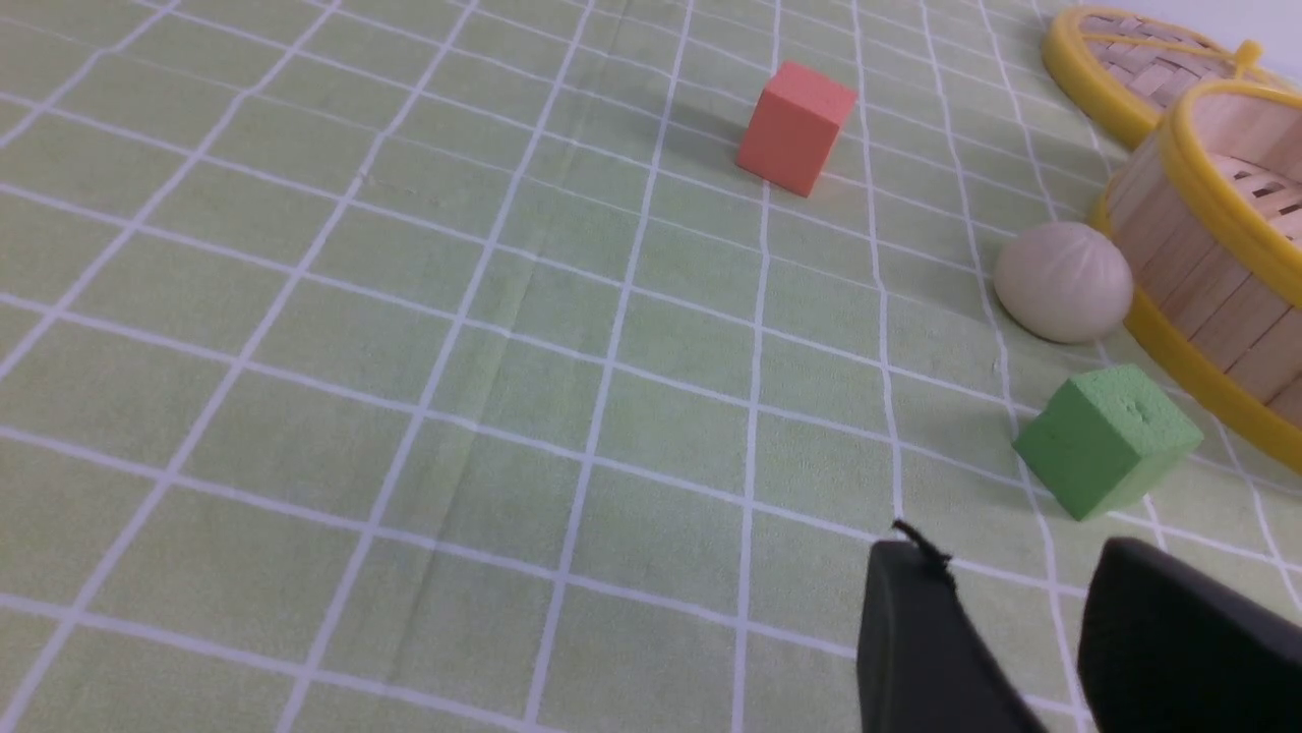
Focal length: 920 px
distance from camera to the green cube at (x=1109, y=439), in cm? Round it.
~30 centimeters

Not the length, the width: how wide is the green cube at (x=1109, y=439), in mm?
~50 millimeters

